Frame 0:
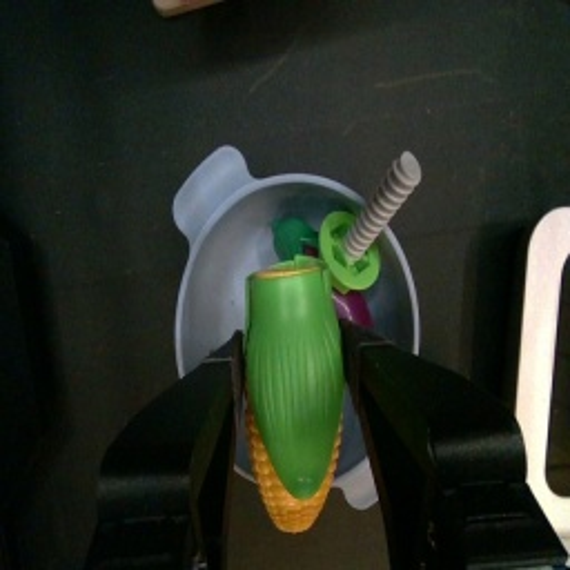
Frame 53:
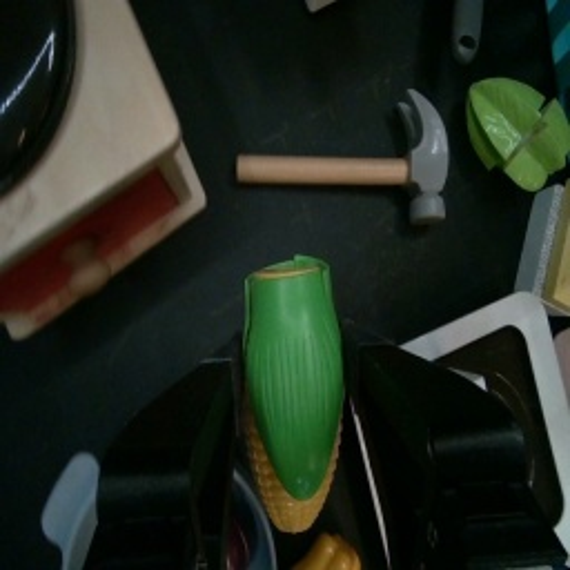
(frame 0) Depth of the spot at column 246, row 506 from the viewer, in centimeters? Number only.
23.8
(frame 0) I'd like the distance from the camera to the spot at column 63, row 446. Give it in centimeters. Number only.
23.4
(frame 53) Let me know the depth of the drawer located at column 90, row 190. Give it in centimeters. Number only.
16.1
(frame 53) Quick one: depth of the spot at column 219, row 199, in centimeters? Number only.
26.1
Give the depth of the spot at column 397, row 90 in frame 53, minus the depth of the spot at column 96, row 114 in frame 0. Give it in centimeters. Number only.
6.3
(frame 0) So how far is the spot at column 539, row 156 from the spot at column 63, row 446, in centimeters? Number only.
34.0
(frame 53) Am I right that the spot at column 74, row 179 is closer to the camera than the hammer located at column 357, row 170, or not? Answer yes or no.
yes
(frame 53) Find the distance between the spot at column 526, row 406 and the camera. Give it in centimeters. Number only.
25.5
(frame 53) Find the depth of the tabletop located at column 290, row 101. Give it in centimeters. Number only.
26.9
